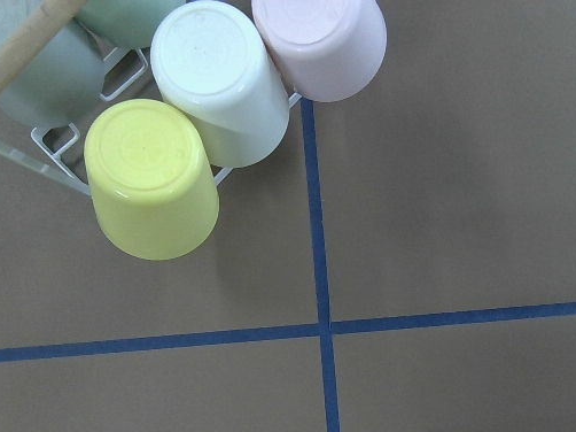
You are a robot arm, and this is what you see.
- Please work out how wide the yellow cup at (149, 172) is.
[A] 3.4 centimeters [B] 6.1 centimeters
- B
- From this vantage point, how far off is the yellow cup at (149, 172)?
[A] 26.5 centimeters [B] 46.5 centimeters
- A
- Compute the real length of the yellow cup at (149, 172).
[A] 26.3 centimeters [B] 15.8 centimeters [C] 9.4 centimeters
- C
